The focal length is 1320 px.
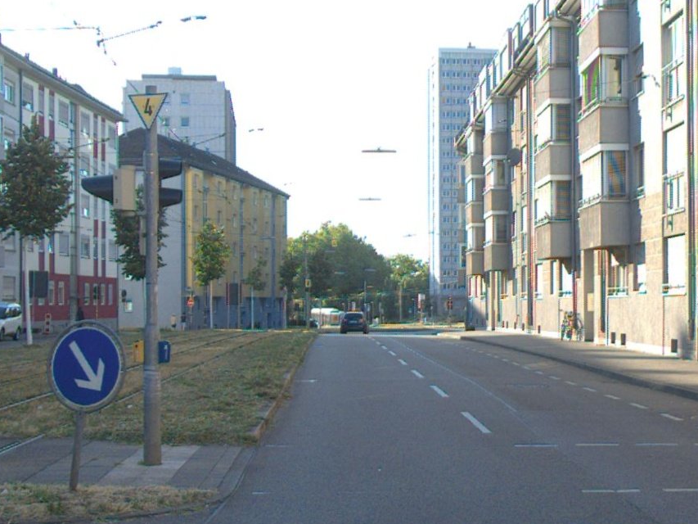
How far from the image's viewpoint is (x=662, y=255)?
35200mm

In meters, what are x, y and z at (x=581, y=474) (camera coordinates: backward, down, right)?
(-12.34, 1.91, 2.19)

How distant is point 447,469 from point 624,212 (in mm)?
27622

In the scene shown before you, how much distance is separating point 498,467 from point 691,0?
22042 mm

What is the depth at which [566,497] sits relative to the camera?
10778mm

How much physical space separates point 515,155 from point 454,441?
48.5 meters

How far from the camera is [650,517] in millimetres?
9709

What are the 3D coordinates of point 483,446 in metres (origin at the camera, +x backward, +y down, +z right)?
(-14.85, 1.99, 1.52)

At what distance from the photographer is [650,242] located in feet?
119

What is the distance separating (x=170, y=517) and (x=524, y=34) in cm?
5440

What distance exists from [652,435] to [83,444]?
6804 millimetres

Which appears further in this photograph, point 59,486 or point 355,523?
point 59,486

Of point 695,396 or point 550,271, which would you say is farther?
point 550,271

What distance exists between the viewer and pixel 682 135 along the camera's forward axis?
1320 inches

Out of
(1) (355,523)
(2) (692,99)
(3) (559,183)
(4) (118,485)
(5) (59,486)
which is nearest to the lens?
(1) (355,523)

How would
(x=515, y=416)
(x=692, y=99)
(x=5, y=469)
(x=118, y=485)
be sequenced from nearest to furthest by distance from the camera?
(x=118, y=485) < (x=5, y=469) < (x=515, y=416) < (x=692, y=99)

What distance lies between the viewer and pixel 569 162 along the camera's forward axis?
48911 millimetres

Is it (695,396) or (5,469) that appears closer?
(5,469)

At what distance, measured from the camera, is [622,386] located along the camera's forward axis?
2509 centimetres

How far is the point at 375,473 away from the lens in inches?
490

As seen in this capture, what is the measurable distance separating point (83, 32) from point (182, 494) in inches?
505

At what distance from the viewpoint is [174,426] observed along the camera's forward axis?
15.6 meters

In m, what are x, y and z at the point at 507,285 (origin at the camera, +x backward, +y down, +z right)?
(-69.48, 1.19, 8.41)
